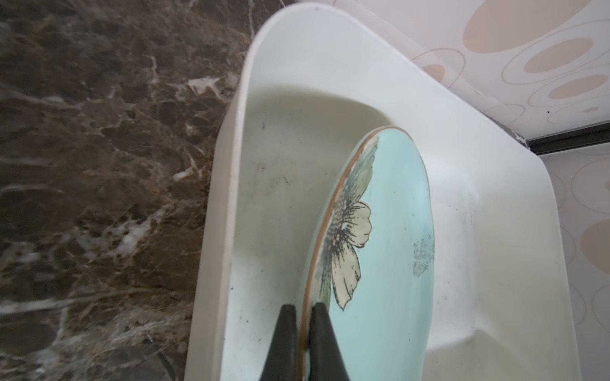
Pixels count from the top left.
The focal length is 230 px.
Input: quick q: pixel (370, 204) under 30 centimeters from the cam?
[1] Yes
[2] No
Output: [1]
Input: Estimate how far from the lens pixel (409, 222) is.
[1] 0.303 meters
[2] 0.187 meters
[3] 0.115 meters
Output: [2]
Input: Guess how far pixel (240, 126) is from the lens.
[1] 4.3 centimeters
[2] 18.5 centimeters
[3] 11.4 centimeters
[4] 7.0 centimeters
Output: [4]
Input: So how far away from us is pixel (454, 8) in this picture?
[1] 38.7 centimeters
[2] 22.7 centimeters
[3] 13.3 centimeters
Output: [2]
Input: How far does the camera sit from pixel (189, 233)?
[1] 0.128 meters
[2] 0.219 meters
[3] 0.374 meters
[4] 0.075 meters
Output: [1]
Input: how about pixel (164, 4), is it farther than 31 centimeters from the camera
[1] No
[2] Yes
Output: [1]
